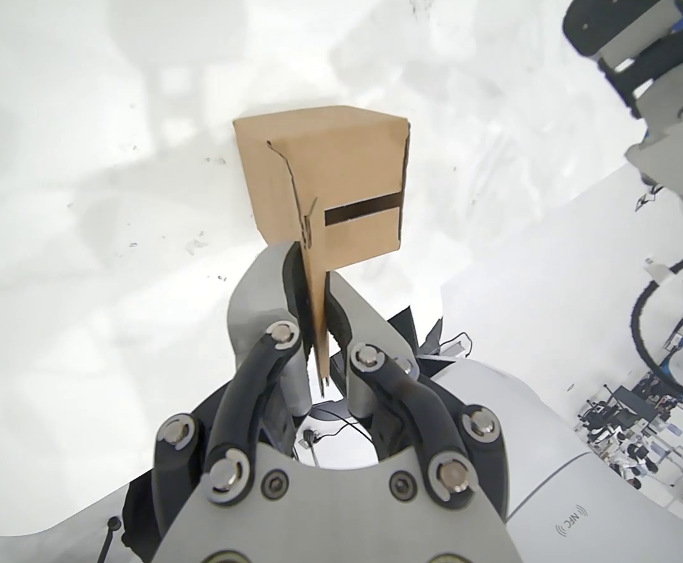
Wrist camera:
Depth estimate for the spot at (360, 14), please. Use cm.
Estimated at 19.2 centimetres.

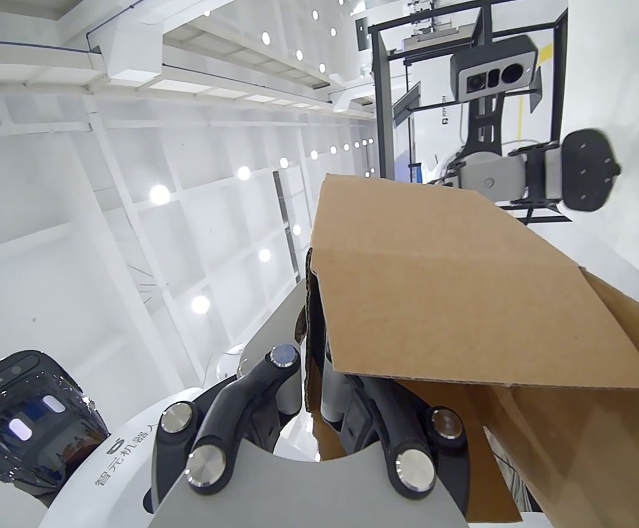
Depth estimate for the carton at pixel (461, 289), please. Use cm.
Estimated at 8.4 centimetres.

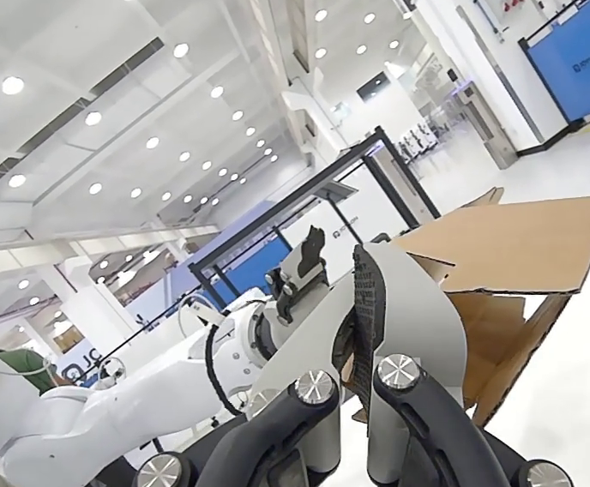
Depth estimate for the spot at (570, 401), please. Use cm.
Estimated at 36.4 centimetres.

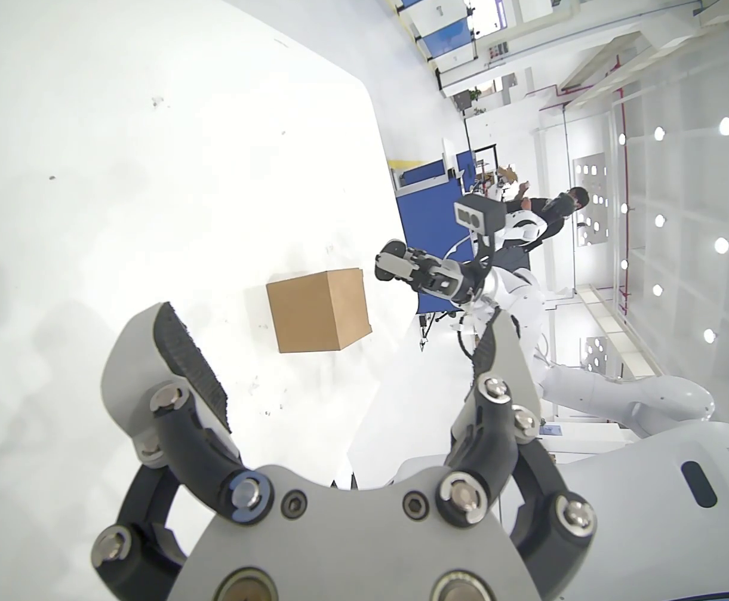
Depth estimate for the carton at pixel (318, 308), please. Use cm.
Estimated at 29.3 centimetres.

